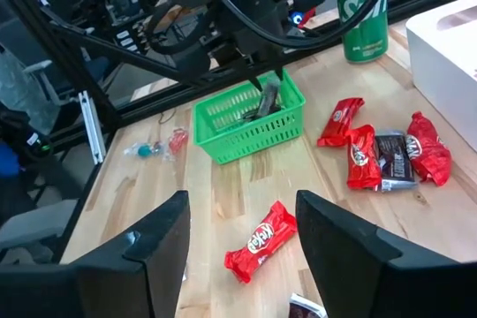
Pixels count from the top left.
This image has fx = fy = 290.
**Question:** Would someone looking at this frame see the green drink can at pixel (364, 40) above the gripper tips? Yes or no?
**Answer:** Yes.

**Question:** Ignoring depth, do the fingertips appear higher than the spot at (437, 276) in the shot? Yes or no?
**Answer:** Yes.

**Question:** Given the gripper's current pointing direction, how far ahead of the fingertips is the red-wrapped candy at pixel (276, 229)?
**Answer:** Roughly 146 millimeters.

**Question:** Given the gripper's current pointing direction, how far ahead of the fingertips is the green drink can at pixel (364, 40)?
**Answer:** Roughly 367 millimeters.

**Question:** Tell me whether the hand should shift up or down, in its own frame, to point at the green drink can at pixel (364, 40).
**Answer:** To aim directly at the green drink can at pixel (364, 40), the end effector must shift, in its own frame, up.

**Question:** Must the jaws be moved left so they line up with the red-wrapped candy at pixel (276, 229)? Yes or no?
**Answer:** no

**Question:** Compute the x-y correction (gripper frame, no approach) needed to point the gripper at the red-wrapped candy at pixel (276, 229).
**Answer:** You'd move 43 millimeters to the right and 112 millimeters down.

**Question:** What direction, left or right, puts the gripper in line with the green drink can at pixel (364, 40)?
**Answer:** The answer is right.

